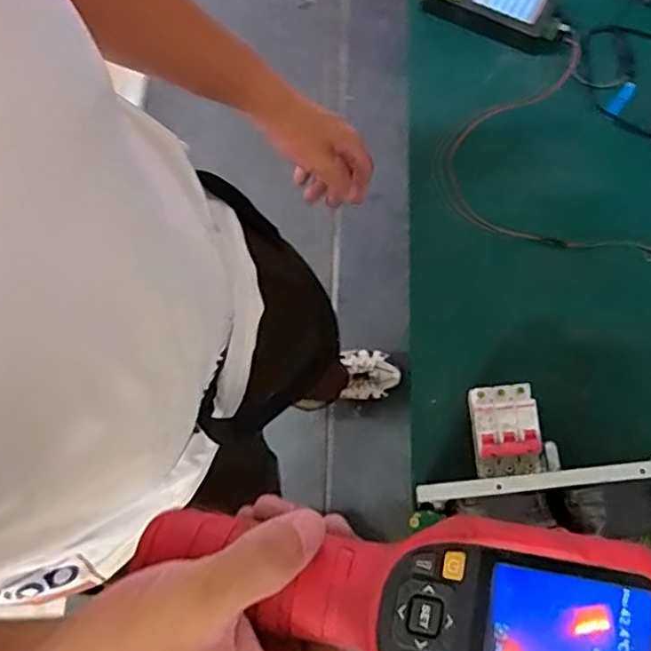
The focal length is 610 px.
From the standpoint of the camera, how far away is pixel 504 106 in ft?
2.106

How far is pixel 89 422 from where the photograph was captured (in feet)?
1.156

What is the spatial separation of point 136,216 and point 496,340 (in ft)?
1.233

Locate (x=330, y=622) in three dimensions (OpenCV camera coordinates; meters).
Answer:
(0.006, 0.115, 0.256)

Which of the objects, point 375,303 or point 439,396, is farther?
point 375,303

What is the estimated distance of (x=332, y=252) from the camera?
1.503 metres

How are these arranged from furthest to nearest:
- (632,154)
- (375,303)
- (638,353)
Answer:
(375,303) → (632,154) → (638,353)

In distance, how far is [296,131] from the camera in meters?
0.549

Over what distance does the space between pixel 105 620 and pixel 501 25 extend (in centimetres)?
65.6

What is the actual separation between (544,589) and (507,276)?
1.351ft

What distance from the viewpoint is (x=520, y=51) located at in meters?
0.651

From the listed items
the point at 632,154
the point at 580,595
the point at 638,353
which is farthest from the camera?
the point at 632,154

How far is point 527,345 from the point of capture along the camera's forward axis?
0.582m

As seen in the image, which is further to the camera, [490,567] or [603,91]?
[603,91]

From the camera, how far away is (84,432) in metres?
0.353

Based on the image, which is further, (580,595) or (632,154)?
(632,154)

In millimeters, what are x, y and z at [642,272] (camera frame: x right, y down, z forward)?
(324, -54, 568)

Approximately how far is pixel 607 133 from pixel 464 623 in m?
0.564

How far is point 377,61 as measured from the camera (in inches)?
62.94

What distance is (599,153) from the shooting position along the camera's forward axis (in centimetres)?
61.4

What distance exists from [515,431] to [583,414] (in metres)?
0.101

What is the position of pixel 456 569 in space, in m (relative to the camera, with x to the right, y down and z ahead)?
(0.053, 0.093, 0.240)

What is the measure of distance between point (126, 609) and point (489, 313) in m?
0.432
